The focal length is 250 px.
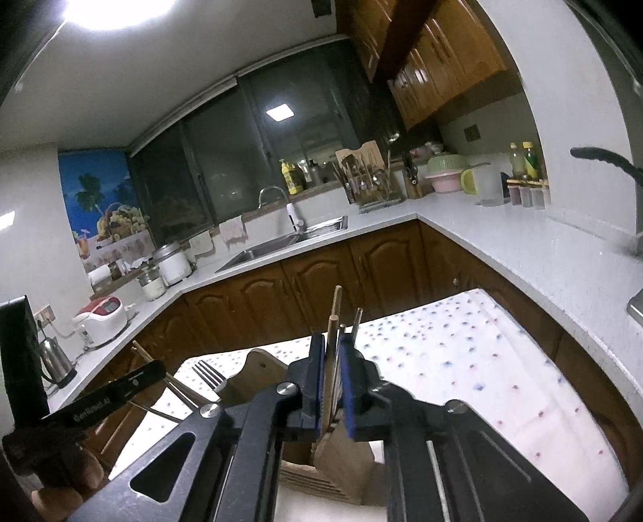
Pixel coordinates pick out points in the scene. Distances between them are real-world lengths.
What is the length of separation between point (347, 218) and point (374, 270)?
1.487ft

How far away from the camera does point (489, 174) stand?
0.753m

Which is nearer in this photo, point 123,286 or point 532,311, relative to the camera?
point 532,311

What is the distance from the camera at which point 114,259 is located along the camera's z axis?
4.715 feet

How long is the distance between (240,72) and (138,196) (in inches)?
58.42

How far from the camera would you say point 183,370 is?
0.556m

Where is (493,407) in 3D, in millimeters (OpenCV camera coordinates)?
(206, 163, 223)

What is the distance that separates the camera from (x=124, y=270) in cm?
142.6

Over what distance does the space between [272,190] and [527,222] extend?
1.522m

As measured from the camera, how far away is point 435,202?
1.180 meters

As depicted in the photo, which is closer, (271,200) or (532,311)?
(532,311)

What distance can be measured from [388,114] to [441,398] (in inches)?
73.44

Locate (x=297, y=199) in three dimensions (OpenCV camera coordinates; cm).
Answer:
(-20.2, -51.7, 162.4)

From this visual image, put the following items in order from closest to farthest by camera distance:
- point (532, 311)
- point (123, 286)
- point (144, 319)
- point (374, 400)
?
point (374, 400), point (532, 311), point (144, 319), point (123, 286)

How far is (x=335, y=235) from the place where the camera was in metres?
1.174

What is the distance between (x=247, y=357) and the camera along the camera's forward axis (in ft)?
0.691

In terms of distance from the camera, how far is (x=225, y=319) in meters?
1.398
